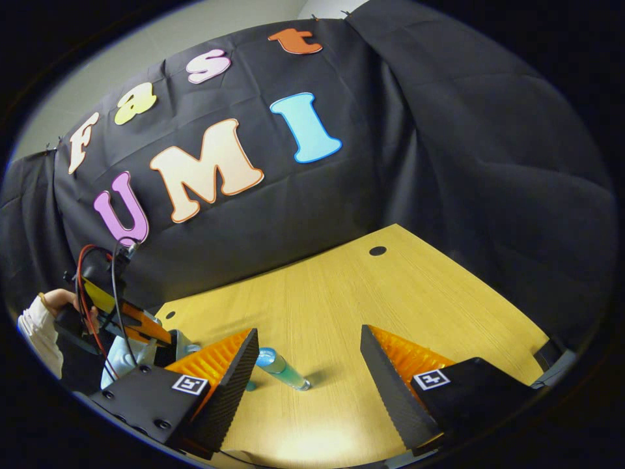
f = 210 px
> How much distance separates the camera from the wooden counter at (412, 294)? A rough figure will do.
41cm
> How long would a straight line from the wooden counter at (412, 294) to the small blue-green bottle at (282, 367) be? A rough figure will do.
34cm
> Tell me the distance from the camera to the small blue-green bottle at (282, 367). A rough figure will do.
21cm
> i need the depth for the bench at (347, 294)
A rough figure will do.
50cm
> From the camera's point of view, is point (308, 156) more than 100cm away? (yes/no)
No
> I need to know: is point (153, 124) nearer the camera than point (446, 249) is? (yes/no)
Yes
> camera to point (249, 164) distance pls
A rough figure will do.
64cm
